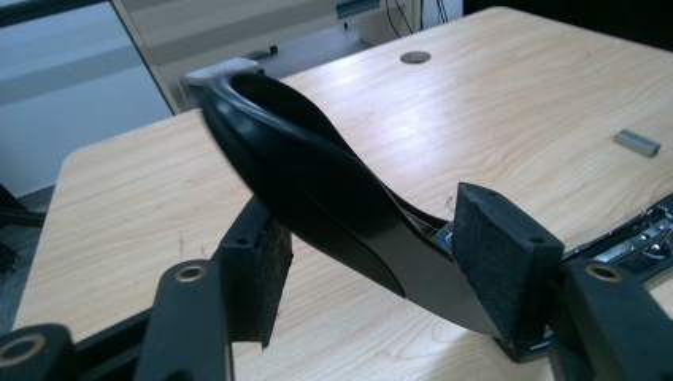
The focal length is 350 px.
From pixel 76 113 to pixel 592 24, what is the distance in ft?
5.963

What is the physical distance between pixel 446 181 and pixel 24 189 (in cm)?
161.7

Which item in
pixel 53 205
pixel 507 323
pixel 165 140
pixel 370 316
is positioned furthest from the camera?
pixel 165 140

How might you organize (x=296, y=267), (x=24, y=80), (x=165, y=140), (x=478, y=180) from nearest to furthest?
1. (x=296, y=267)
2. (x=478, y=180)
3. (x=165, y=140)
4. (x=24, y=80)

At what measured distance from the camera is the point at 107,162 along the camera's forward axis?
47.3 centimetres

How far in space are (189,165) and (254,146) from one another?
0.412 meters

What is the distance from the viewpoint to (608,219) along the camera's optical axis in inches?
11.31

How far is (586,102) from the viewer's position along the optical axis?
405 millimetres

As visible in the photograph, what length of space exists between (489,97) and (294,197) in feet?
1.458

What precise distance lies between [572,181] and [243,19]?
4.599 feet

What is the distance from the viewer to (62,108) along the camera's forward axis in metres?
1.213

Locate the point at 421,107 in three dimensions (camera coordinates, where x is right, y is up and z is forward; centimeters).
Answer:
(11.0, 10.9, 45.1)

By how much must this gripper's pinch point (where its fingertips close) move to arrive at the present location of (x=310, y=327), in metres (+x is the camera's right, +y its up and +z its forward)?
(-0.030, -0.096, 0.146)

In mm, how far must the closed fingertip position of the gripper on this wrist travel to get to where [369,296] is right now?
176

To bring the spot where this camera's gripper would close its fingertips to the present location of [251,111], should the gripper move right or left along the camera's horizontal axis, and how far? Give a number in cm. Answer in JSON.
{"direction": "left", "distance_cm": 2.5}

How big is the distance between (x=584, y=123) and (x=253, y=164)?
1.426 ft

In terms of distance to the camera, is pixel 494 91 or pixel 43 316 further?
pixel 494 91

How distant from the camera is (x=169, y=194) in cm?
40.1

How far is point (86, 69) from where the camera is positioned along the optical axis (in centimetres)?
118.2

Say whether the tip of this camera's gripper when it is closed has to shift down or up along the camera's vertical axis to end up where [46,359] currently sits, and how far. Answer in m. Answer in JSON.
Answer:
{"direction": "down", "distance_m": 0.017}

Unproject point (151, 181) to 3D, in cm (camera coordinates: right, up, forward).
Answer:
(-23.0, 1.1, 42.5)

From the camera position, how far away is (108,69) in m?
1.214

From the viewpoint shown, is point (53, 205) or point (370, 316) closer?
point (370, 316)

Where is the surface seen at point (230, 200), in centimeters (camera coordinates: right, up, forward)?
(-11.6, -1.1, 37.7)

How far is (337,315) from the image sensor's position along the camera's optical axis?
264mm

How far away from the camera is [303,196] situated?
0.070 m

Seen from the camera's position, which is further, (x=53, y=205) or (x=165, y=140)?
(x=165, y=140)
